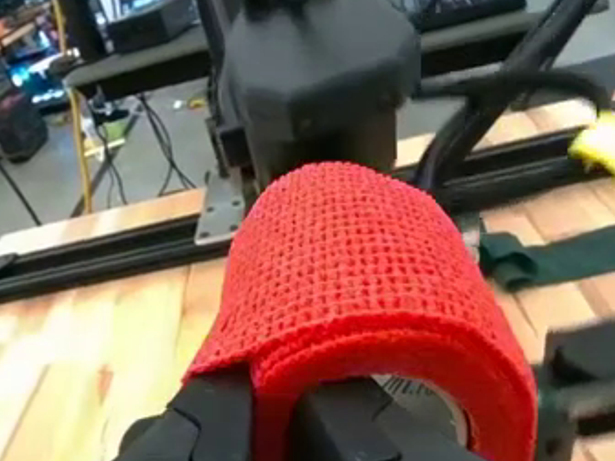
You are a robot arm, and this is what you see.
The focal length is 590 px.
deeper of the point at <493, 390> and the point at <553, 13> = the point at <553, 13>
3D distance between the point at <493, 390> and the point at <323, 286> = 3 centimetres
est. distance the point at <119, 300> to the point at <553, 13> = 46 centimetres
